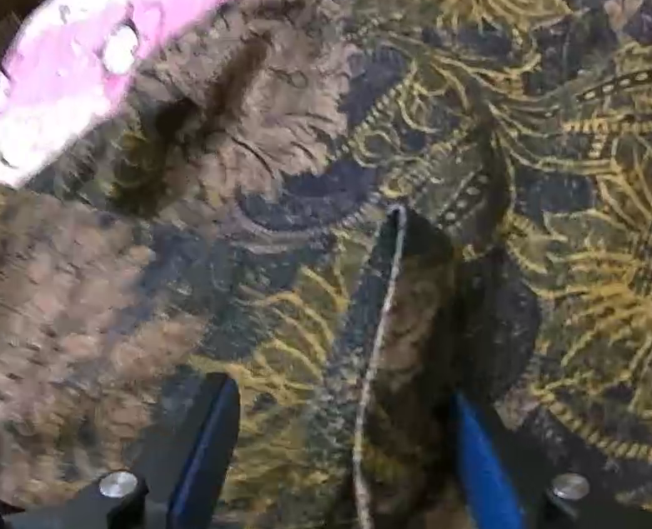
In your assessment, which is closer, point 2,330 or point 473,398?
point 473,398

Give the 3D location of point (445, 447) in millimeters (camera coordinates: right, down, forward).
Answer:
(26, 41, 106)

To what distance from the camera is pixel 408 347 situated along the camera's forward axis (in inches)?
4.06

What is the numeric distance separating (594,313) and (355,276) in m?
0.06

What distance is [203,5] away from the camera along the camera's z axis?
234 millimetres

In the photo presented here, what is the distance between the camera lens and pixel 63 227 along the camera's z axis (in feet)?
0.66

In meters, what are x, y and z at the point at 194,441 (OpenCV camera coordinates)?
(-0.024, 0.033, 0.088)

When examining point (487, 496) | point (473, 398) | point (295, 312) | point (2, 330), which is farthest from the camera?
point (2, 330)

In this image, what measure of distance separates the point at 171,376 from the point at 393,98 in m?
0.11

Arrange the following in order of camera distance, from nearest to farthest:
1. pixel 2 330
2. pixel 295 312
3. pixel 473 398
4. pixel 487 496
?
pixel 487 496
pixel 473 398
pixel 295 312
pixel 2 330

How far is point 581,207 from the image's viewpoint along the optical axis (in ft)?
0.37

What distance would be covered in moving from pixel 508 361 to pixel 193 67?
181 mm

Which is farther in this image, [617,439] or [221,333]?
[221,333]

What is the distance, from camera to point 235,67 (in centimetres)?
20.2

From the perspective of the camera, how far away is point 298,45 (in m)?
0.19

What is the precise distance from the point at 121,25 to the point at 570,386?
1.018 feet

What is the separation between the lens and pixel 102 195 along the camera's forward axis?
0.666 feet

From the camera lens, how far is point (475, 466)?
91 mm

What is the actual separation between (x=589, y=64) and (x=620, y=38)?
0.01 meters

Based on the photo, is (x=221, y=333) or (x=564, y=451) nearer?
(x=564, y=451)

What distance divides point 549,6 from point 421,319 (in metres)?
0.11

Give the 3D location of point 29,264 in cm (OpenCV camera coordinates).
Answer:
(-13.1, 0.1, 19.9)

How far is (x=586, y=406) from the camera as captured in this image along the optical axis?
0.309ft
